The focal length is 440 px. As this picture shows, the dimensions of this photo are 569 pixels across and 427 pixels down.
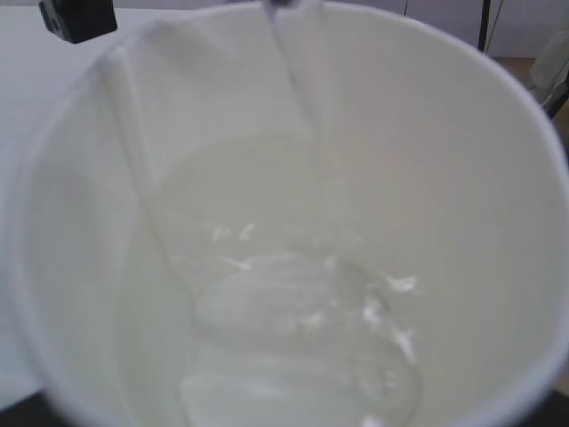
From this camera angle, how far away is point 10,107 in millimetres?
352

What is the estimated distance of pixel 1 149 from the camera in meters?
0.311

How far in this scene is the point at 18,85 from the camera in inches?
14.83

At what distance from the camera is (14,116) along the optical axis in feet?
1.125

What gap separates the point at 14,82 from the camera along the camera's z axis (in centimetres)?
38.0
